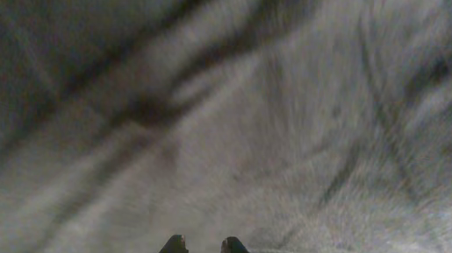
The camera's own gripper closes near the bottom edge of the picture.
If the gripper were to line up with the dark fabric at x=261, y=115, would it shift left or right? Right
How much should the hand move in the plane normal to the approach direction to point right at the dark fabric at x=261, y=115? Right by 2.5 cm, then up by 3.2 cm
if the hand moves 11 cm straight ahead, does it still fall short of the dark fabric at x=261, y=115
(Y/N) N
